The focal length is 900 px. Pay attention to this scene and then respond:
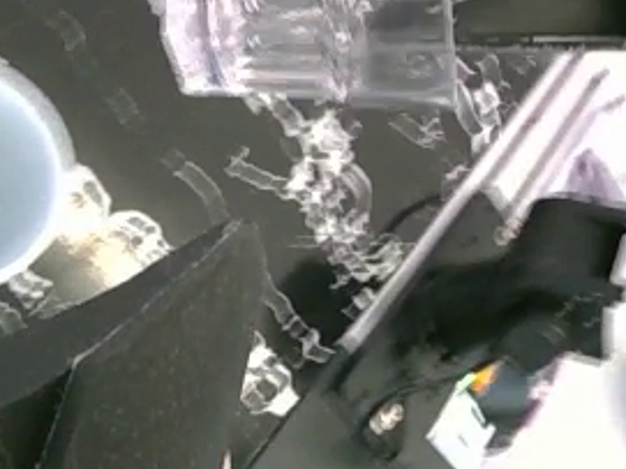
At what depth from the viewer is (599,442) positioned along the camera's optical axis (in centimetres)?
67.3

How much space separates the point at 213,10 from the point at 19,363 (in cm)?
15.1

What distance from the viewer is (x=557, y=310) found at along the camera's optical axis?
48.2 cm

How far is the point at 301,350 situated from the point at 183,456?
410mm

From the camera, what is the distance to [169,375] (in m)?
0.111

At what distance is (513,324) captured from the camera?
0.508 meters

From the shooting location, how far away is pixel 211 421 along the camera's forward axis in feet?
0.426

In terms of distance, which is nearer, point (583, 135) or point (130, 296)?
point (130, 296)

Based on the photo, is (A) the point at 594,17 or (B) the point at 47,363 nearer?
(B) the point at 47,363

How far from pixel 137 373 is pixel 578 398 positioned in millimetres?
615

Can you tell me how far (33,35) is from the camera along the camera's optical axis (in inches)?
18.12

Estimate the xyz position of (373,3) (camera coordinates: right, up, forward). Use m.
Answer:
(0.015, 0.056, 0.217)

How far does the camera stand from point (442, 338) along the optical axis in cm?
56.9

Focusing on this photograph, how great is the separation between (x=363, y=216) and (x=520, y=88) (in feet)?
0.675

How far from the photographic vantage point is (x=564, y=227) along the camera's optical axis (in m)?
0.504

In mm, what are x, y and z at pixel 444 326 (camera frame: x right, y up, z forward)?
(83, -57, 565)

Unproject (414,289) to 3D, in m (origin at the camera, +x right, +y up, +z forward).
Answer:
(0.066, -0.035, 0.580)

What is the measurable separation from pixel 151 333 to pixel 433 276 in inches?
19.24

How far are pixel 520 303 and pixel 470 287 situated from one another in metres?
0.050

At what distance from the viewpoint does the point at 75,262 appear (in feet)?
1.497

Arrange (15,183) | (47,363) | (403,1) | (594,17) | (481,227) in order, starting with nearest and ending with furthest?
(47,363) → (403,1) → (594,17) → (15,183) → (481,227)

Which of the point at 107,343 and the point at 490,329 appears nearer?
the point at 107,343

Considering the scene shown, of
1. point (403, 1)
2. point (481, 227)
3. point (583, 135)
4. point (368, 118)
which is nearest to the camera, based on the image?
point (403, 1)
